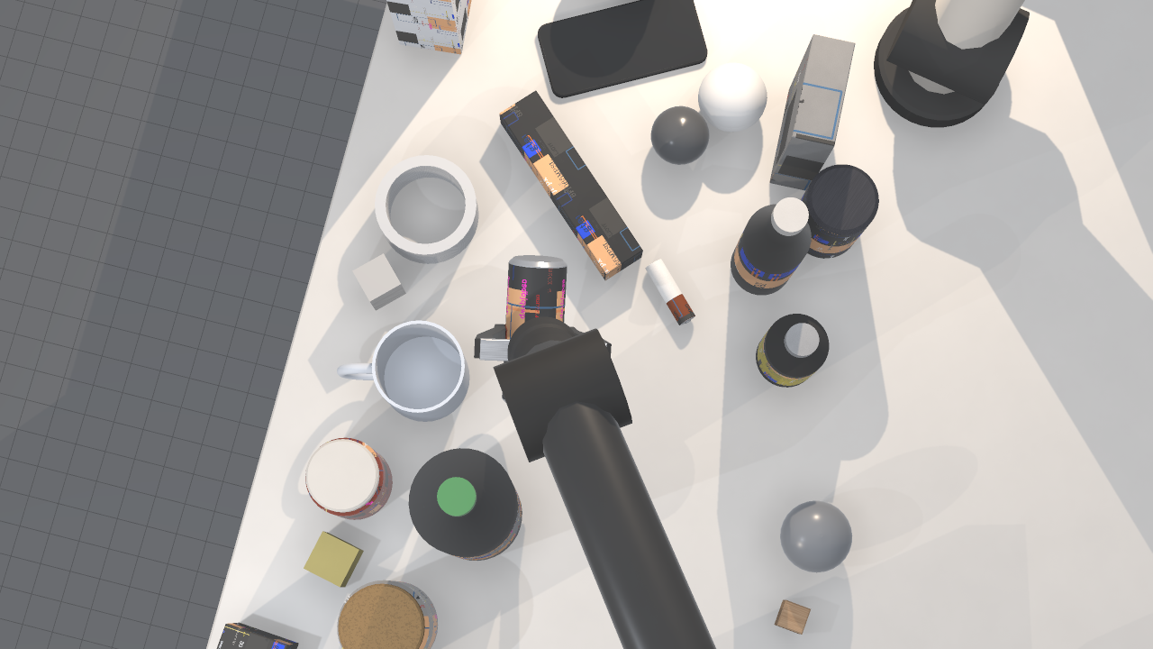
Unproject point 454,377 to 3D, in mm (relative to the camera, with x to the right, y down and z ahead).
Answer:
(-117, 51, 1705)

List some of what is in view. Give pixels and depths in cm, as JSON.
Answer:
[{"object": "ball", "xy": [732, 96], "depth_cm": 168.5}, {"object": "bottle", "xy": [465, 505], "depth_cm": 138.1}]

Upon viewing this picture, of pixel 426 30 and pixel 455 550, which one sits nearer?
pixel 455 550

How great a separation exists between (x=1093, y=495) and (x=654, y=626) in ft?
2.15

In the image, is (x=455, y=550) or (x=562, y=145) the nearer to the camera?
(x=455, y=550)

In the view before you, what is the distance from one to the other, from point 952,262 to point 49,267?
138.7cm

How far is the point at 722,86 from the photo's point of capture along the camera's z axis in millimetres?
1688

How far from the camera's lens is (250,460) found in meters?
2.50

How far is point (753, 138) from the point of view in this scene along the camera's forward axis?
1747mm

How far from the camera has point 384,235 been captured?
171.5cm

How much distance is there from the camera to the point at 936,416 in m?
1.71

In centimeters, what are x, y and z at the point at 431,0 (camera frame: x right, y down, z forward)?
(-13.2, -29.3, 160.6)

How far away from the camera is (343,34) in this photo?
8.521ft

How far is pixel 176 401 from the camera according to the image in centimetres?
251.5

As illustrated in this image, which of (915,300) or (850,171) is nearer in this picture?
(850,171)

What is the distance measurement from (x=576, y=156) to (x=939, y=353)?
0.40 meters

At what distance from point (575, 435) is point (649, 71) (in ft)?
1.86

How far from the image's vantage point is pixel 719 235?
173.2 centimetres
